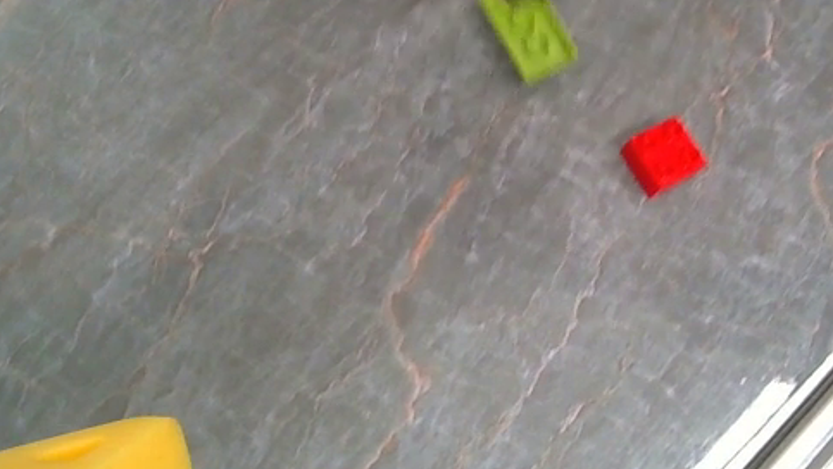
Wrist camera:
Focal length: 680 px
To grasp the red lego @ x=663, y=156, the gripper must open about 3.6 cm.
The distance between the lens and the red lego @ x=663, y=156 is 35.3 cm.
